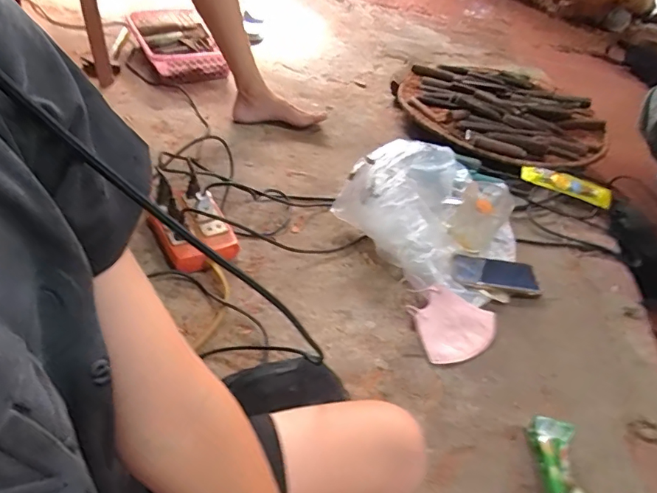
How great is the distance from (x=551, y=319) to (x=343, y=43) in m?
1.103

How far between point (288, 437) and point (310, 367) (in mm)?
141

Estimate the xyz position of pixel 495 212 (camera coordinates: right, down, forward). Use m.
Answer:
(0.296, -0.061, 0.839)

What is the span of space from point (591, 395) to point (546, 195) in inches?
16.91

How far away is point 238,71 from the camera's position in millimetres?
1006

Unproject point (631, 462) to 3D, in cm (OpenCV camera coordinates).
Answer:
(36.4, 25.9, 57.3)

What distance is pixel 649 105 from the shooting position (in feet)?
3.507

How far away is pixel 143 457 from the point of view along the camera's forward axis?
0.792 feet

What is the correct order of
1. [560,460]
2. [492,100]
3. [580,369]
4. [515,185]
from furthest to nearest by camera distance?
[492,100] > [515,185] > [580,369] > [560,460]

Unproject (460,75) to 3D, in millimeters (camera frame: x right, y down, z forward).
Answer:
(345, -447, 1233)

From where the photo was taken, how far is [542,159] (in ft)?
3.274

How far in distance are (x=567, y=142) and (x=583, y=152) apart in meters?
0.045

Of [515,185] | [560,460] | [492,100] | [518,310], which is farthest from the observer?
[492,100]

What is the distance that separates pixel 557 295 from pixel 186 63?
960 mm

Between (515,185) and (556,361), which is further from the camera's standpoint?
(515,185)

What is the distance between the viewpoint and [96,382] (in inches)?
8.35

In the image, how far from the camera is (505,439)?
596 mm

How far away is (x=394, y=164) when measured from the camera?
795 millimetres

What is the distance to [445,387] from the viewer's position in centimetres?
64.2

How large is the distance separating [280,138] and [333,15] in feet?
2.795

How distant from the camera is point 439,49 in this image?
1.536 meters

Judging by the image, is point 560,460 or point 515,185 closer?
point 560,460

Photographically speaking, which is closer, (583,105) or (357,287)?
(357,287)
